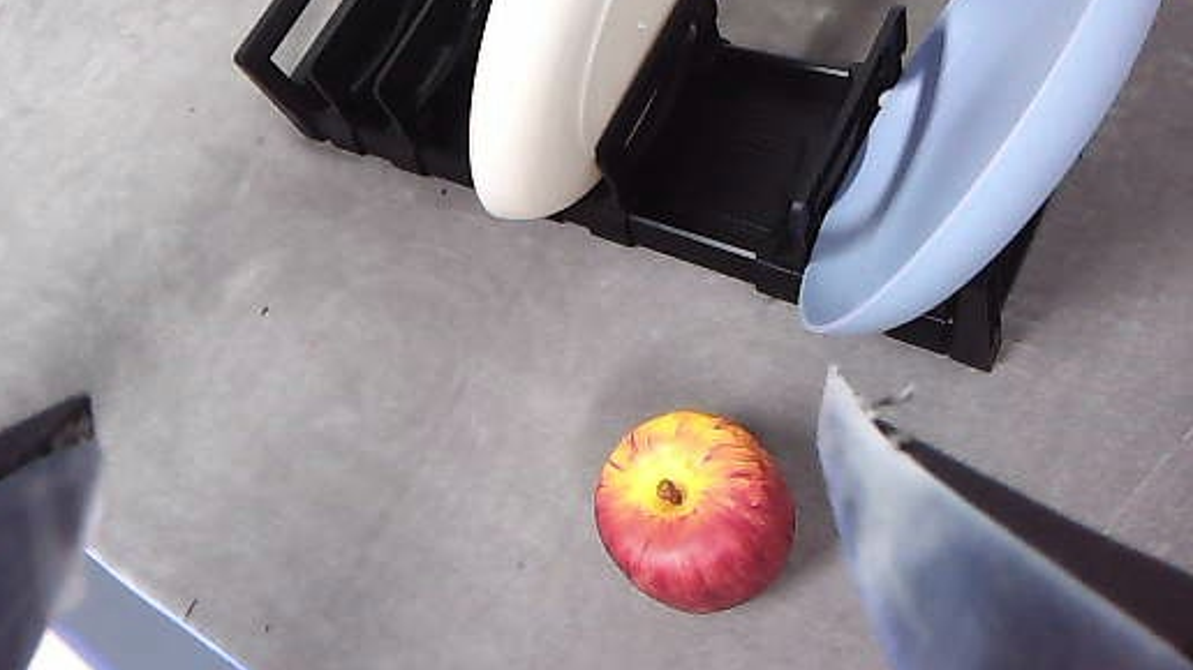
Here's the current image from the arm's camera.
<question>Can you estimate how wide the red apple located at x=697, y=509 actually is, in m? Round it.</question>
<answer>about 0.07 meters</answer>
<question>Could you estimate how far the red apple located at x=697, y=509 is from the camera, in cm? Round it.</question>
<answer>about 37 centimeters</answer>
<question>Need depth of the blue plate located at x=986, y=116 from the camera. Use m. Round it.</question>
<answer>about 0.41 meters</answer>
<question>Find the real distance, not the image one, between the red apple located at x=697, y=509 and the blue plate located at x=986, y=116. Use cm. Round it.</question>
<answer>about 19 centimeters</answer>
